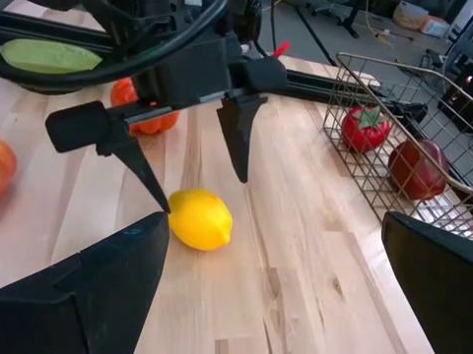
Counting pixel rows from the top of the image, which of the yellow lemon or the red tomato near (366, 127) has the lower row index?
The red tomato.

If this image were shown on a transparent display and viewed from its back, is the red tomato near (366, 127) to the right or left of the yellow lemon?
Left.

Measuring each object's horizontal distance from the right edge of the image, which is farther, the red tomato near (366, 127) or the yellow lemon?
The yellow lemon.

If depth is the z coordinate along the optical axis, pointing away from the lens, is the depth of the yellow lemon lower than that of the red tomato near (366, 127)?
Yes.

Advising a photographer using on-camera flash on two matching objects: which risks being underexposed, the red tomato near (366, 127) or the yellow lemon?
The red tomato.

